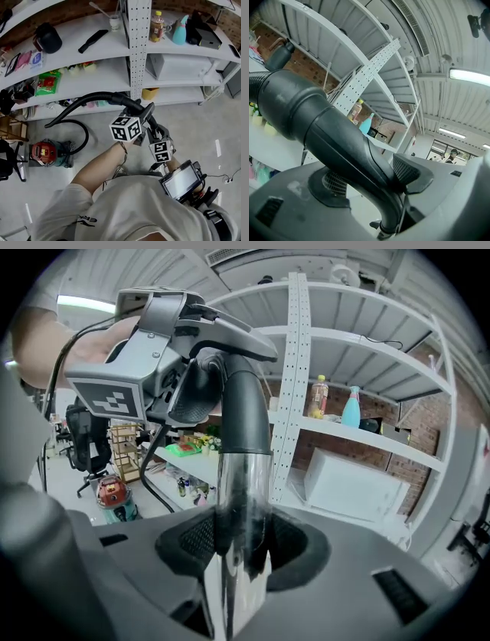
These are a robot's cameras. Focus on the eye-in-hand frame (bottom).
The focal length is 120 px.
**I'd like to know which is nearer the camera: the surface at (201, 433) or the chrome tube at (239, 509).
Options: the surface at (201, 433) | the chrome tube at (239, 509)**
the chrome tube at (239, 509)

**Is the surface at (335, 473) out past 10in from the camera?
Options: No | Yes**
Yes

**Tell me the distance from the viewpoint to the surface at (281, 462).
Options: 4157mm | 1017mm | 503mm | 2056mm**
503mm

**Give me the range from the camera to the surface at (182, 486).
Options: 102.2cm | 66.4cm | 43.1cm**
102.2cm

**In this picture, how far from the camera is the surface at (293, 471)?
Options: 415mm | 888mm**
888mm

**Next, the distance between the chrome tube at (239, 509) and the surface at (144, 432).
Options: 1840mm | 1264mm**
1840mm

